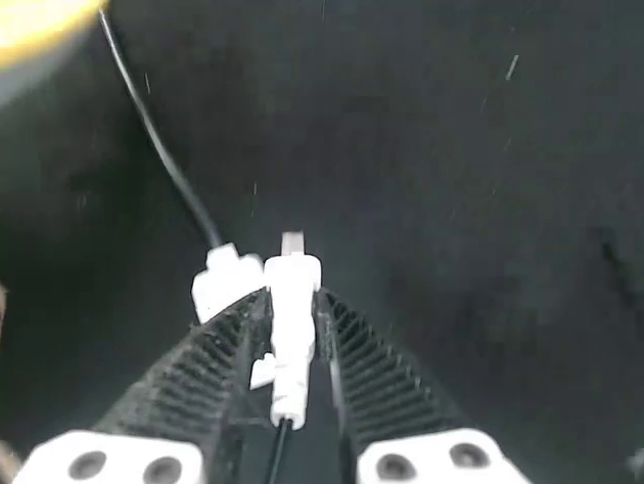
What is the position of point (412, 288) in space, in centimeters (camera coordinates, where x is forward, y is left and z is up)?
(20.4, -4.0, -2.0)

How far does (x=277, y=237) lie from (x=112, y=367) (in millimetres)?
91

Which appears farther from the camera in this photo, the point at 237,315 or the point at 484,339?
the point at 484,339

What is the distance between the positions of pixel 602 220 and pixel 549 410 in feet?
0.288

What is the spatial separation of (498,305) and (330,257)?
7.7 centimetres

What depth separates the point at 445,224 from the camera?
203 mm

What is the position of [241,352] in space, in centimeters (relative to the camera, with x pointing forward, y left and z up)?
(10.2, 1.8, -2.4)

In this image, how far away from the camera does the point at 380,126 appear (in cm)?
19.8

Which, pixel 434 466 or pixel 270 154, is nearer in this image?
pixel 434 466

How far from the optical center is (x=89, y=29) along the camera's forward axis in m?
0.189

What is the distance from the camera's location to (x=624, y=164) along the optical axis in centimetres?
20.5

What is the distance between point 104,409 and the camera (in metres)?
0.203

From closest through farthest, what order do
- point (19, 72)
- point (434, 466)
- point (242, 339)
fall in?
point (434, 466), point (242, 339), point (19, 72)

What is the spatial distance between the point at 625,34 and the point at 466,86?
7.4cm

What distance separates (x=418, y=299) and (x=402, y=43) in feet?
0.359

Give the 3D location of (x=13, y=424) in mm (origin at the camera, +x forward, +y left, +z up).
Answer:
(202, 134, -79)

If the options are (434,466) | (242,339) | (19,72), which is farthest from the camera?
(19,72)

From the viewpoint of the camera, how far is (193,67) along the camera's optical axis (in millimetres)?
192

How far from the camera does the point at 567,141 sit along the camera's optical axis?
0.203 m

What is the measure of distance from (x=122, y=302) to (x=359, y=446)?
0.496ft

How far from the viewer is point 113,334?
7.88 inches

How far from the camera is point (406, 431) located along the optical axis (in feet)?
0.271

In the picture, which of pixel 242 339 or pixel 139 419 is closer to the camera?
pixel 139 419
